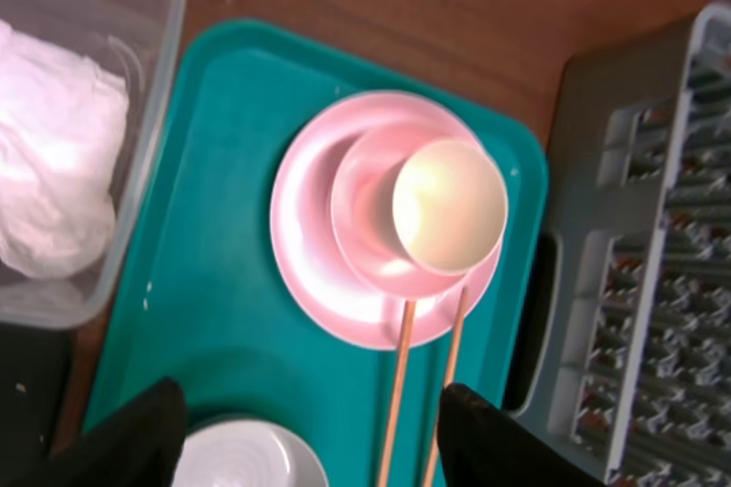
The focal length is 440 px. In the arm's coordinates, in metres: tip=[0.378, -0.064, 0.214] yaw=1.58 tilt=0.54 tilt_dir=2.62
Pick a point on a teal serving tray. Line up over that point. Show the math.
Teal serving tray: pixel (211, 329)
Where the gripper would land: (221, 293)
Gap right in the picture ≈ -0.007 m
Gap up in the picture ≈ -0.024 m
Picture right, in the arm's axes = (cos(yaw), sin(yaw)) = (cos(1.58), sin(1.58)) = (-0.009, 1.000)
Picture up, in the arm's axes = (-sin(yaw), cos(yaw)) = (-1.000, -0.009)
Move = gap right · picture right + gap up · picture up = -0.007 · (-0.009, 1.000) + (-0.024) · (-1.000, -0.009) = (0.024, -0.007) m
New position = tip + move = (0.378, -0.064) + (0.024, -0.007) = (0.402, -0.071) m
Length of the move = √(0.024² + (-0.007)²) = 0.025 m
Lined up already (within 0.02 m)? 0.025 ≥ 0.02, so no
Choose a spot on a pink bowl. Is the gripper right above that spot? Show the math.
Pink bowl: pixel (386, 146)
Where the gripper would land: (221, 293)
Gap right in the picture ≈ 0.104 m
Gap up in the picture ≈ 0.101 m
Picture right, in the arm's axes = (cos(yaw), sin(yaw)) = (cos(1.58), sin(1.58)) = (-0.009, 1.000)
Picture up, in the arm's axes = (-sin(yaw), cos(yaw)) = (-1.000, -0.009)
Move = gap right · picture right + gap up · picture up = 0.104 · (-0.009, 1.000) + 0.101 · (-1.000, -0.009) = (-0.102, 0.103) m
New position = tip + move = (0.378, -0.064) + (-0.102, 0.103) = (0.276, 0.039) m
Length of the move = √((-0.102)² + 0.103²) = 0.145 m
Lined up (within 0.02 m)? 0.145 ≥ 0.02, so no
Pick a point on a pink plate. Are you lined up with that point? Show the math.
Pink plate: pixel (353, 310)
Where the gripper would land: (221, 293)
Gap right in the picture ≈ 0.095 m
Gap up in the picture ≈ -0.013 m
Picture right, in the arm's axes = (cos(yaw), sin(yaw)) = (cos(1.58), sin(1.58)) = (-0.009, 1.000)
Picture up, in the arm's axes = (-sin(yaw), cos(yaw)) = (-1.000, -0.009)
Move = gap right · picture right + gap up · picture up = 0.095 · (-0.009, 1.000) + (-0.013) · (-1.000, -0.009) = (0.012, 0.095) m
New position = tip + move = (0.378, -0.064) + (0.012, 0.095) = (0.390, 0.031) m
Length of the move = √(0.012² + 0.095²) = 0.096 m
Lined up (within 0.02 m)? 0.096 ≥ 0.02, so no
